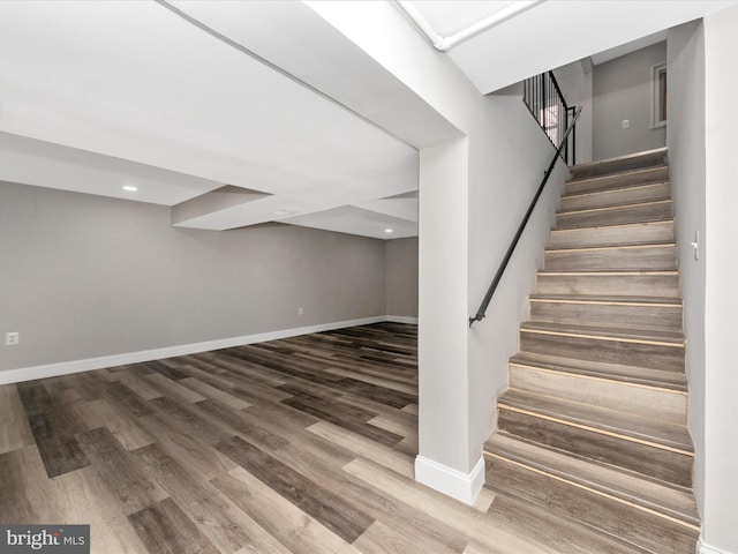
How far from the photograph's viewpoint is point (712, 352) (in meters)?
1.24

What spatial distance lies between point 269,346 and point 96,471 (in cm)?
342

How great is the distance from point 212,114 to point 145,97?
0.29 meters

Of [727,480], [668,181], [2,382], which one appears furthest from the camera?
[2,382]

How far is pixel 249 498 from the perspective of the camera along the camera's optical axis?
1.77 m

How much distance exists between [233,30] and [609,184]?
381cm

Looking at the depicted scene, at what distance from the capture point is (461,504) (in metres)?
1.70

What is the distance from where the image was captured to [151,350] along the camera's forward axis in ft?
14.9

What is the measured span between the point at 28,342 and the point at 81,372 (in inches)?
24.6

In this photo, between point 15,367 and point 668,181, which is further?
point 15,367

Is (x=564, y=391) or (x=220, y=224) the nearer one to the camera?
(x=564, y=391)

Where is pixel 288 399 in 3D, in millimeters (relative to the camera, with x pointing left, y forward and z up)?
(793, 3146, -1215)

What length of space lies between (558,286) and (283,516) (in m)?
2.57

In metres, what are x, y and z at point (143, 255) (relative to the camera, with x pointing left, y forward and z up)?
(3.15, 4.45, 0.30)

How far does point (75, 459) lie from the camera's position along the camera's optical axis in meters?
2.11

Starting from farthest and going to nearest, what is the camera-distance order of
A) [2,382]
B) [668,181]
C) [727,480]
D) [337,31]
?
[2,382]
[668,181]
[727,480]
[337,31]

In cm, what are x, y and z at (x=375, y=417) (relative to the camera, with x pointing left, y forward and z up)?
(-5, 274, -121)

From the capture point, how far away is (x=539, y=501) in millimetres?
1688

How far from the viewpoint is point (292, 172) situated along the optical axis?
2.55 metres

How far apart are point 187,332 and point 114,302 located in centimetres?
103

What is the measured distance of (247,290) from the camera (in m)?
5.62

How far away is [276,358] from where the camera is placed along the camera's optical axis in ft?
15.4

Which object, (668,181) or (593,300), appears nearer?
(593,300)
